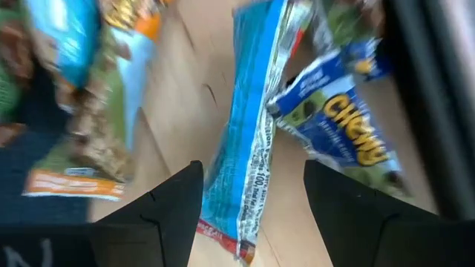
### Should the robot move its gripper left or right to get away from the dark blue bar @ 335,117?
left

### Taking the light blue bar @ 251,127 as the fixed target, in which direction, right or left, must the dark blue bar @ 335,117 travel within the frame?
left

